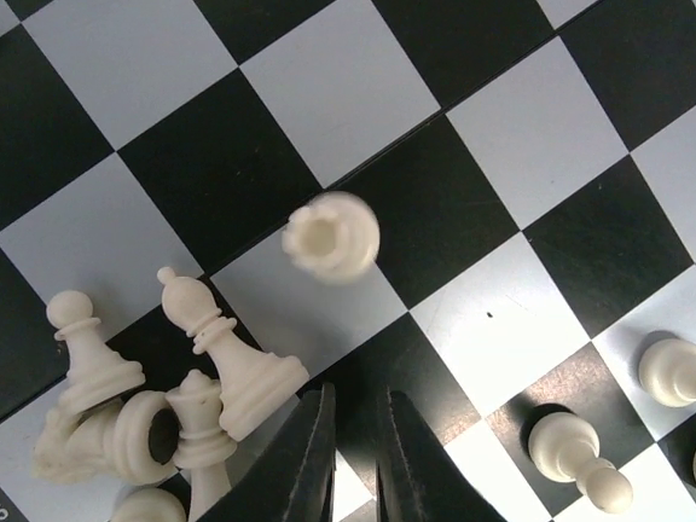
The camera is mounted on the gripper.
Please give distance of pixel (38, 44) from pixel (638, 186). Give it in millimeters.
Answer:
135 mm
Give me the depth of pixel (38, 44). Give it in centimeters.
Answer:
9.7 cm
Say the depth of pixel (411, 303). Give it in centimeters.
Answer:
10.7 cm
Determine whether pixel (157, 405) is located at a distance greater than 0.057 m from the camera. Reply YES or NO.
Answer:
YES
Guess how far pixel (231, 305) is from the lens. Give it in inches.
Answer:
4.1 in
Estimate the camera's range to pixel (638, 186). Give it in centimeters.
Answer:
10.8 cm
